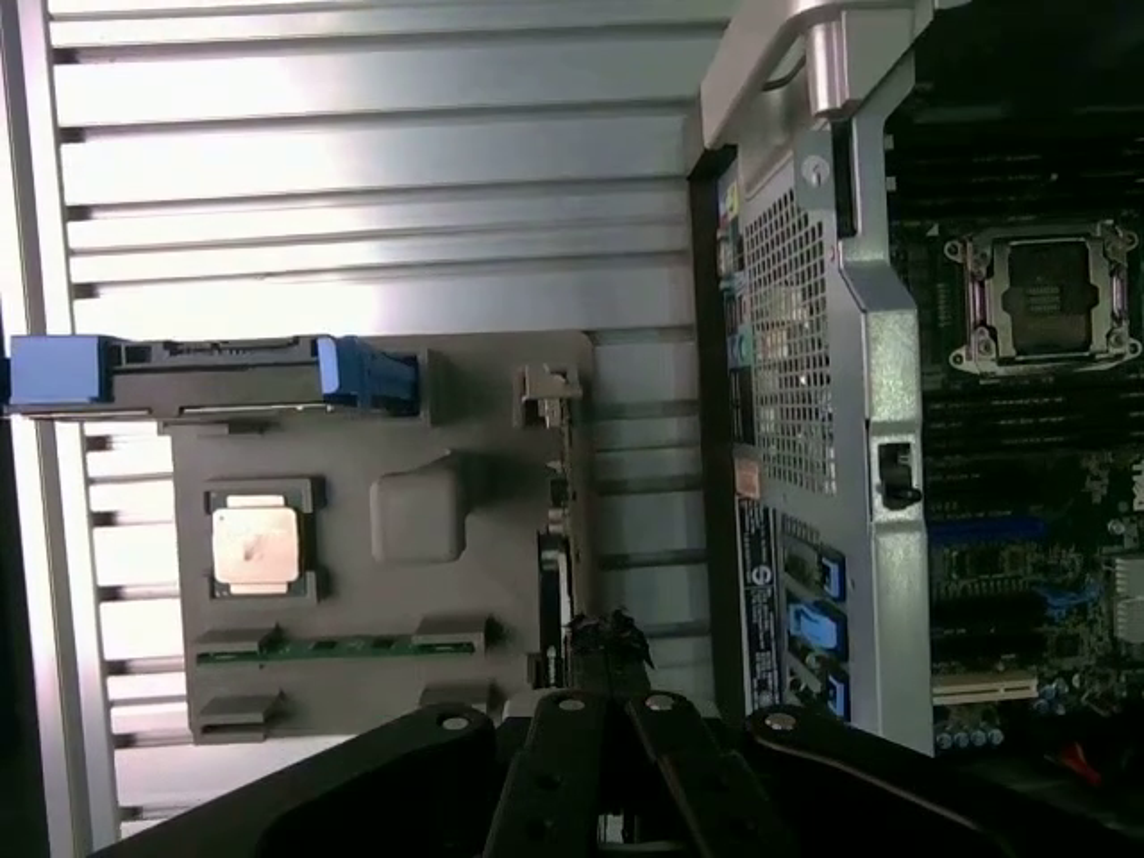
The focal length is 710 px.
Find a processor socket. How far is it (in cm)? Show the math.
Position in the image: (1046, 286)
Edges: (966, 303), (1127, 295)
Span in pixels = √((1127 - 966)² + (303 - 295)²) = 161 px
Actual span ≈ 8.5 cm
Distance = focal length × actual span / span in pixels = 710 × 8.5 / 161 = 37.5 cm
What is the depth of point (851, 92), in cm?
20.7
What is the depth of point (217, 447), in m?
0.360
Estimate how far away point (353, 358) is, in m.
0.212
